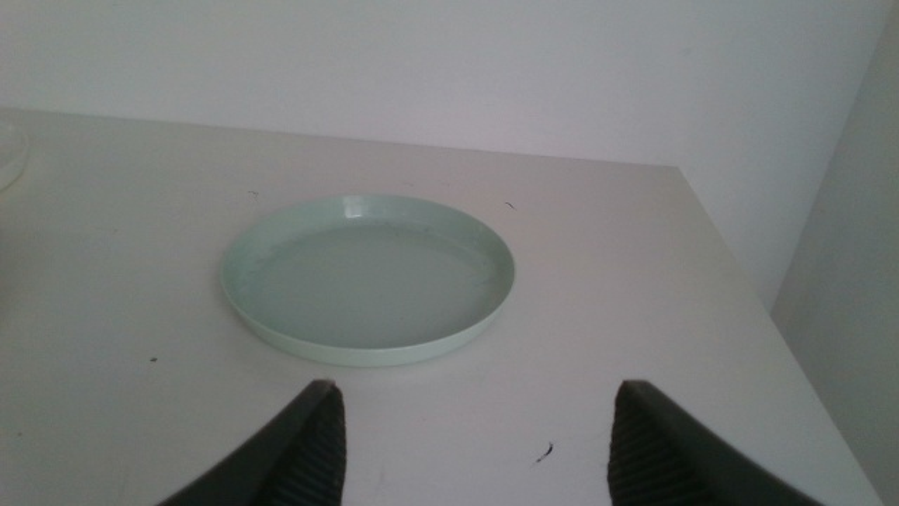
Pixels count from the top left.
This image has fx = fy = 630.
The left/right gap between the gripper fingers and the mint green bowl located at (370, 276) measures 6 centimeters left.
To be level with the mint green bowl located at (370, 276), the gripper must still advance 29 centimeters.
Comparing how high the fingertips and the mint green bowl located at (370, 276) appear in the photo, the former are lower.
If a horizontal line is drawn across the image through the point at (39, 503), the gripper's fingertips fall above it.
